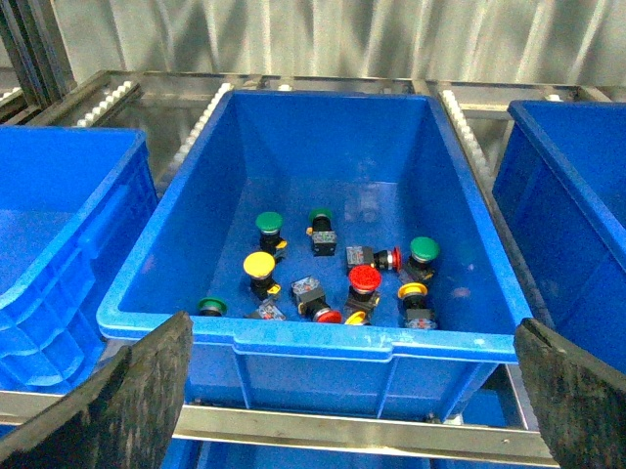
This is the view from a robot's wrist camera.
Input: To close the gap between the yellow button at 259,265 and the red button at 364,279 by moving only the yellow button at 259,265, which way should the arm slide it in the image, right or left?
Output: right
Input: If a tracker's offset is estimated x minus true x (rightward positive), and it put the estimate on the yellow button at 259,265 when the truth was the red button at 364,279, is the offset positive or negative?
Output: negative
